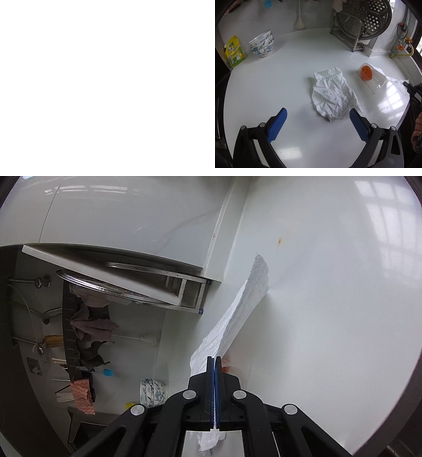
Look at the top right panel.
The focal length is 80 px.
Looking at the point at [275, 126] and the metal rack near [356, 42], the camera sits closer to the point at [275, 126].
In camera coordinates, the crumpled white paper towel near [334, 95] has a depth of 8 inches.
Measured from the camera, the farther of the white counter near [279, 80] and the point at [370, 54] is the point at [370, 54].
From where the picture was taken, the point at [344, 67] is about 11 inches away.
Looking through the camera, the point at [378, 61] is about 12 inches away.
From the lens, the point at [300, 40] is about 14 inches away.
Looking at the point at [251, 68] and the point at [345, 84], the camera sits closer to the point at [345, 84].
